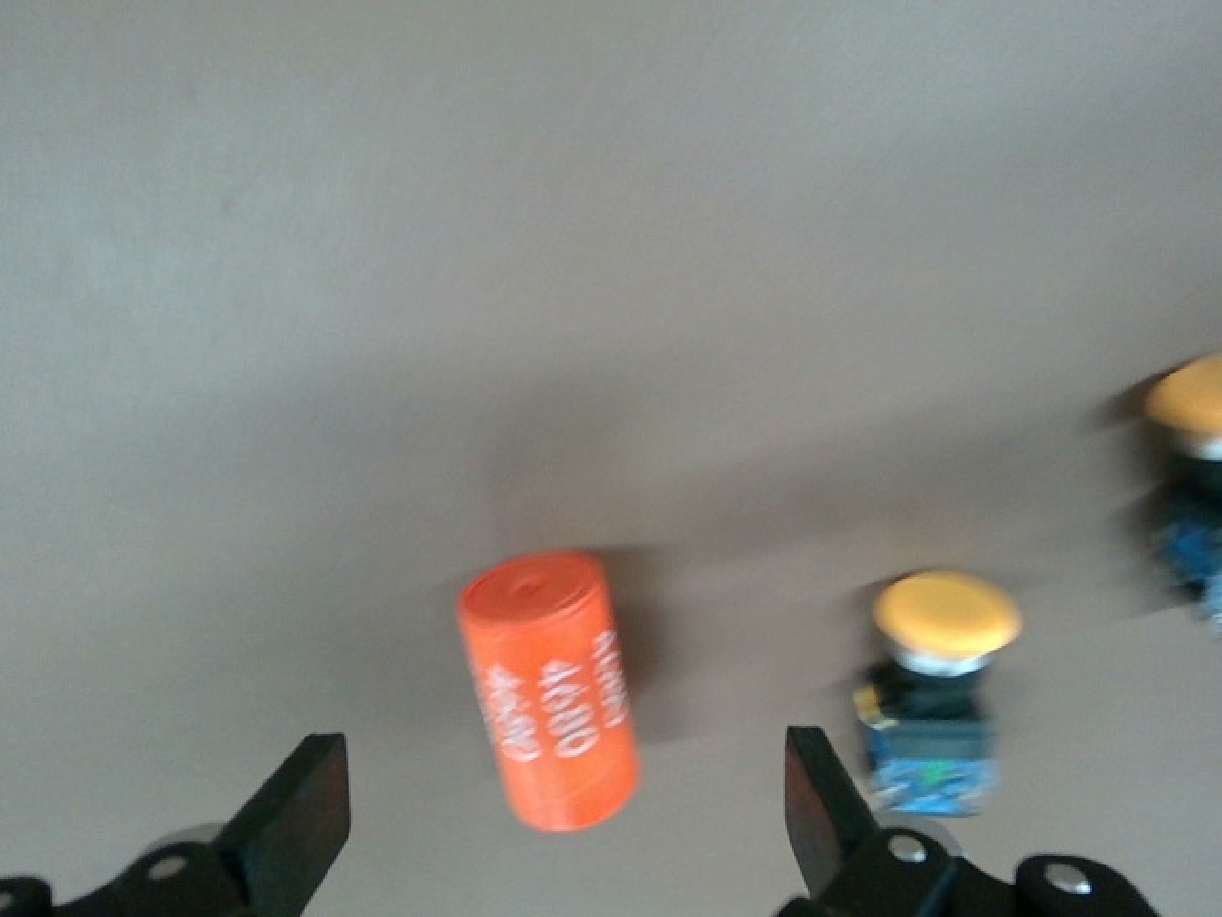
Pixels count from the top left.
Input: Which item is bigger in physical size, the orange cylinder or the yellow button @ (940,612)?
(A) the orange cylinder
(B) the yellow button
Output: A
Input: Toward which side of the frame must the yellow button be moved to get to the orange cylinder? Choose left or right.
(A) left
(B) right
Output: A
